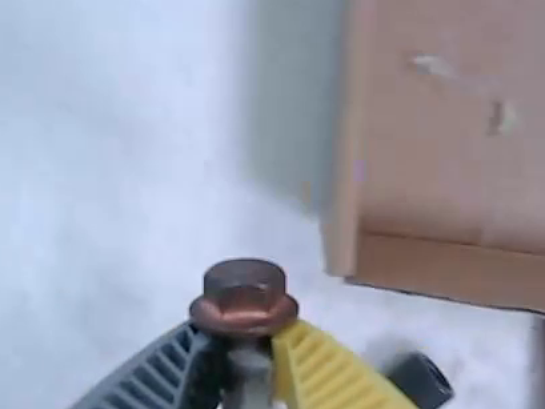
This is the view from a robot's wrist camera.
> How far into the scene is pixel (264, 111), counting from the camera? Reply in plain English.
Somewhere near 18.7 cm.
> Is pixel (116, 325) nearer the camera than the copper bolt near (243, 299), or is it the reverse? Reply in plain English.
The copper bolt near (243, 299) is closer to the camera.
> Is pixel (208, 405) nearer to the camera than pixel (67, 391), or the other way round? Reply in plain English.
Pixel (208, 405) is closer to the camera.
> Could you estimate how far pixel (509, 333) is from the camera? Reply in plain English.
I'd say 20.1 cm.
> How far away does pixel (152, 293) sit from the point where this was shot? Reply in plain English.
I'd estimate 20.1 cm.
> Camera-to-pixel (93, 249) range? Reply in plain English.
Close to 19.8 cm.
